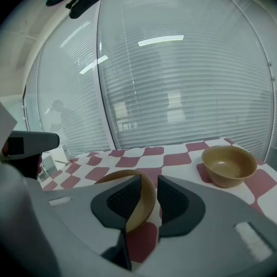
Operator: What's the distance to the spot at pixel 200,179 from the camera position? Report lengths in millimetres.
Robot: 143
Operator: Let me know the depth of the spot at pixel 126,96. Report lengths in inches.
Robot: 13.5
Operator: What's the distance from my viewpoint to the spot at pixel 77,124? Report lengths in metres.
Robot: 0.480
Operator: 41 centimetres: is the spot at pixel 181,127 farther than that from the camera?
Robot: No.
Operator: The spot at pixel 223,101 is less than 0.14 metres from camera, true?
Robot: No.
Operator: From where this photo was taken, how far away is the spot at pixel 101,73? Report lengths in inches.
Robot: 13.1
